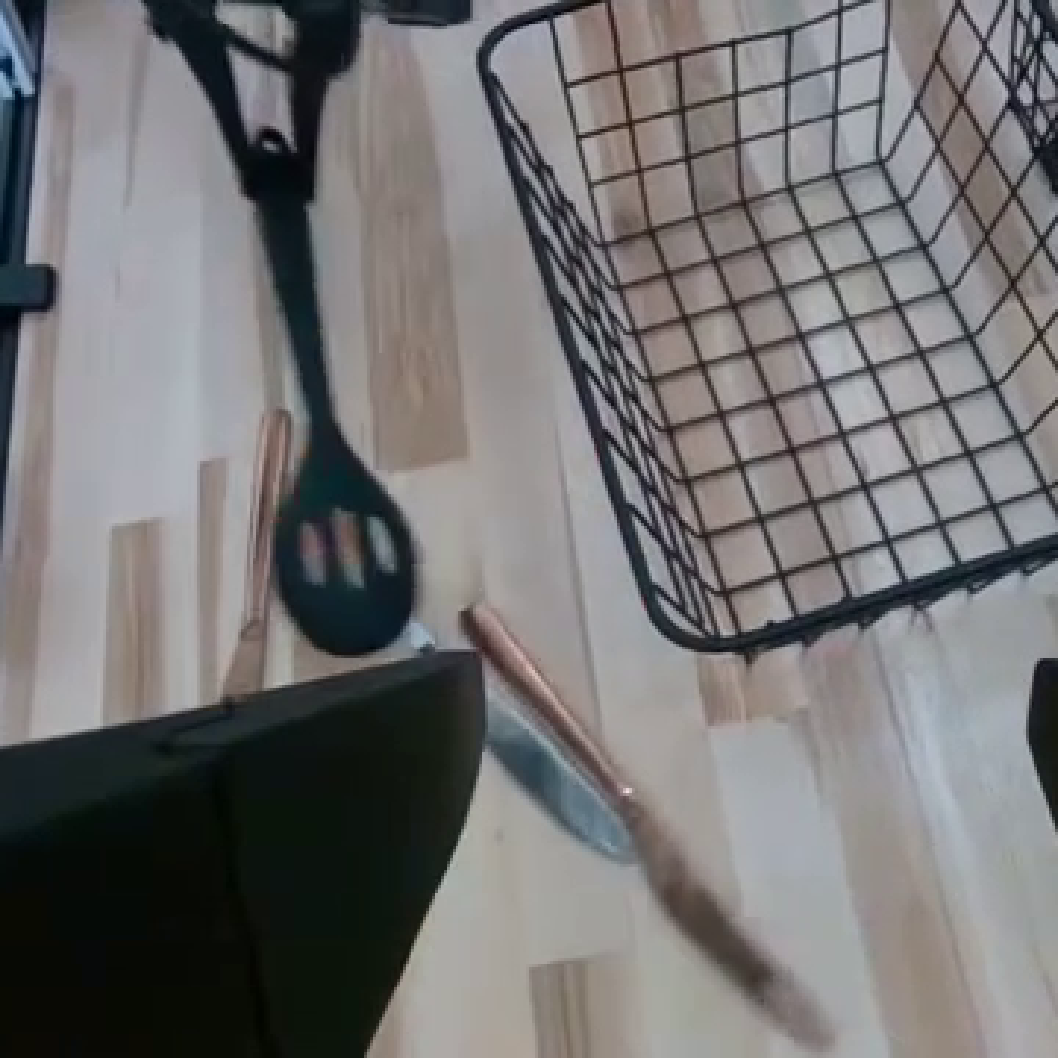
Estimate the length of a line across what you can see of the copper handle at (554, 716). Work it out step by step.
Physical size ~ 10.8 cm
Edges: (469, 610), (622, 800)
Size in the image = sqrt((622 - 469)**2 + (800 - 610)**2) = 244 px
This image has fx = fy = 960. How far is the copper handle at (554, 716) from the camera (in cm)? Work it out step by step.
Distance from the camera = focal length * physical size / size in the image = 960 * 10.8 / 244 = 42.5 cm
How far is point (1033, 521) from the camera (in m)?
0.431
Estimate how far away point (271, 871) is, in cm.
6.4
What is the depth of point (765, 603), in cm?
42.3
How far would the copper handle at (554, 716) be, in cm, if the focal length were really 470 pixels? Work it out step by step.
Distance from the camera = focal length * physical size / size in the image = 470 * 10.8 / 244 = 20.8 cm
